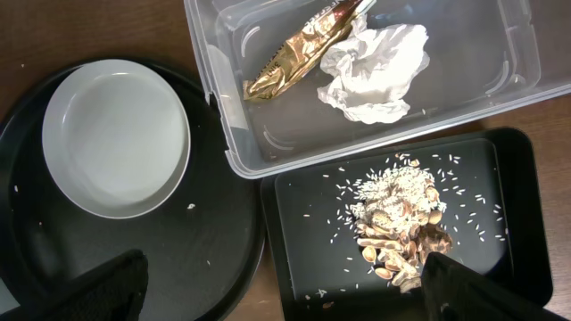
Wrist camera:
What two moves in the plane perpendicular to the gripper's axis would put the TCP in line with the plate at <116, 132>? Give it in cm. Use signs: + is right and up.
-20.8, -4.6
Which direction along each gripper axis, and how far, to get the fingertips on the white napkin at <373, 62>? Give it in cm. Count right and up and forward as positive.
+8.4, +4.1, +21.7
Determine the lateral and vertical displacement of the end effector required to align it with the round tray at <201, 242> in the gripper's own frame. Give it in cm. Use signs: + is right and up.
-10.1, -16.7
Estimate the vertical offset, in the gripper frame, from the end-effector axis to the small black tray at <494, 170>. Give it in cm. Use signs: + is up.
-7.1
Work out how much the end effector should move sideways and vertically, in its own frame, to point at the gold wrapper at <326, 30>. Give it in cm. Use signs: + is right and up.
+4.3, +6.9
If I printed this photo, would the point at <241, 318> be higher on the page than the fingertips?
no
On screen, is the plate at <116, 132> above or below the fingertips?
above
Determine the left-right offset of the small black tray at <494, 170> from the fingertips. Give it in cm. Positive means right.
+23.2
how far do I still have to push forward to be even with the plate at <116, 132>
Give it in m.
0.265
